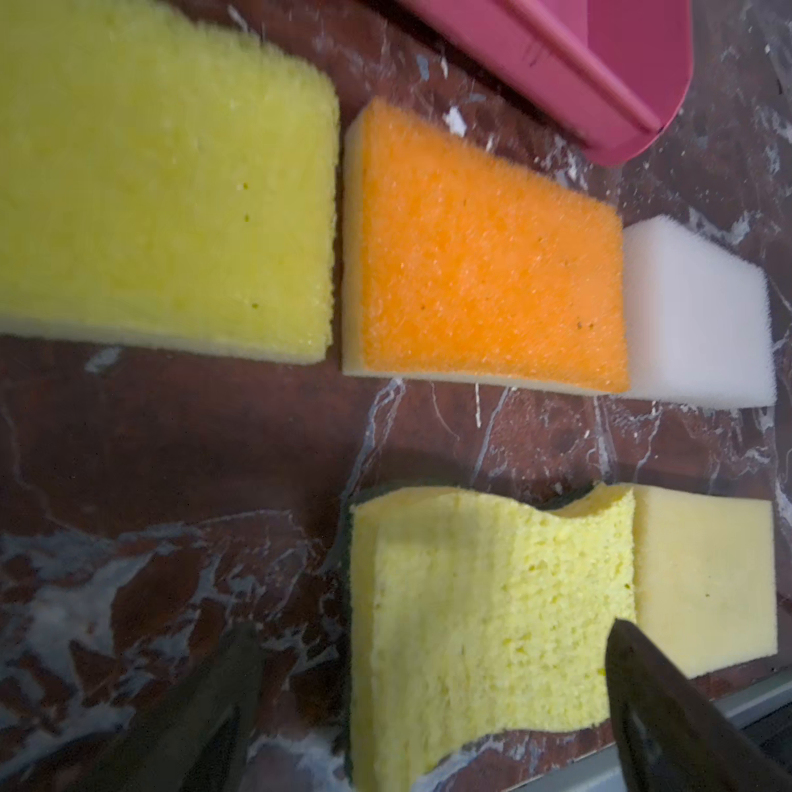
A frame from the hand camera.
**What's the planar correction from the current tool axis to the white sponge at pixel (696,315) (centimetres)? Roughly is fine.**
12 cm to the right and 3 cm up

**lateral delta fingertips to the large yellow sponge at pixel (72,172)
(in centimetres) Roughly is fine.**
7 cm to the left

**whats the distance gripper tips -> the wavy yellow sponge at pixel (483,569)
(in centimetres) Roughly is fine.**
approx. 3 cm

**How far is it from the fingertips to the orange sponge at pixel (483,253) (centimetres)? Roughly is fine.**
approx. 10 cm

**Quick one: lateral offset from the jaws to the pale yellow sponge at pixel (703,576) (centimetres)? Roughly is fine.**
12 cm to the right

**What's the remaining forward stroke to the white sponge at pixel (696,315) (centimetres)? Roughly is fine.**
approx. 13 cm

**How far should the end effector advance along its axis to be level with the large yellow sponge at pixel (72,172) (centimetres)? Roughly is fine.**
approx. 3 cm

**What distance along the pointing axis separates the jaws from the pale yellow sponge at pixel (703,576) (centimetres)? Roughly is fine.**
approx. 8 cm

